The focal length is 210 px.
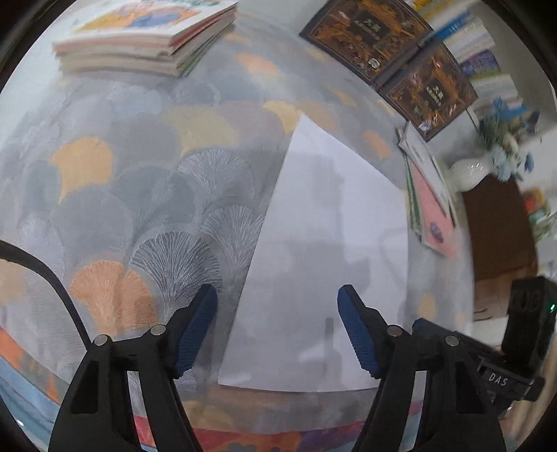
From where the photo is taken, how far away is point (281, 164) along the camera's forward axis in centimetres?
16.5

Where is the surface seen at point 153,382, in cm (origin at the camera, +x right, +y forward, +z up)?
(-3.8, 4.6, -4.7)

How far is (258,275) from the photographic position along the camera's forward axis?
132mm

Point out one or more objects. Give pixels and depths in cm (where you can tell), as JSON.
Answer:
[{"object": "white book", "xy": [334, 243], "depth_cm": 16.7}, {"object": "white vase", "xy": [470, 174]}, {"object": "brown cabinet", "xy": [498, 243]}]

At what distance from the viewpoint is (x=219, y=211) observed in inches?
5.20

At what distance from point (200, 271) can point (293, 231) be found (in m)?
0.07

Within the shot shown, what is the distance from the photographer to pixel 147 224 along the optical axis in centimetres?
10.9

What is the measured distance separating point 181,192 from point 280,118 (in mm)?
118

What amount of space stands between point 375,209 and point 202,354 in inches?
7.99

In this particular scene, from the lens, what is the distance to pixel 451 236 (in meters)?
0.29

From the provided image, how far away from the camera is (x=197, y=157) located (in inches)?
5.30

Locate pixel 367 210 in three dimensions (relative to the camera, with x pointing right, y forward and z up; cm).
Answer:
(9.2, 20.0, 2.2)

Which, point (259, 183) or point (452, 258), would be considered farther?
point (452, 258)

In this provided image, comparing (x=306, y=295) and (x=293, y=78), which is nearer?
(x=306, y=295)

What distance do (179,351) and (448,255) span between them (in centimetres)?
38.9

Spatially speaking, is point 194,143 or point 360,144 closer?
point 194,143

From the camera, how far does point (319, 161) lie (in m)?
0.19

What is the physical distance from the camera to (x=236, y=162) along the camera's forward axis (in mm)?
147
